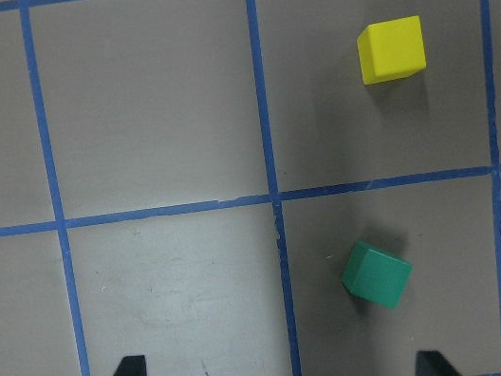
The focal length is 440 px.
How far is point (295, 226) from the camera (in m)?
0.487
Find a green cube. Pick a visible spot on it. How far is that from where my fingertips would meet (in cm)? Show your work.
Where the fingertips would meet: pixel (277, 362), depth ≈ 16.0 cm
Green cube: pixel (375, 276), depth ≈ 44.9 cm
Forward = object depth − fingertip depth = 44.9 − 16.0 = 28.9 cm
Right of the fingertips ≈ 12.1 cm
Down from the fingertips ≈ 1.8 cm
Total distance = √(forward² + right² + down²) = √(28.9² + 12.1² + 1.8²) = 31.4 cm
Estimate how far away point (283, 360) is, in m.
0.503
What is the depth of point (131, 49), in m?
0.469
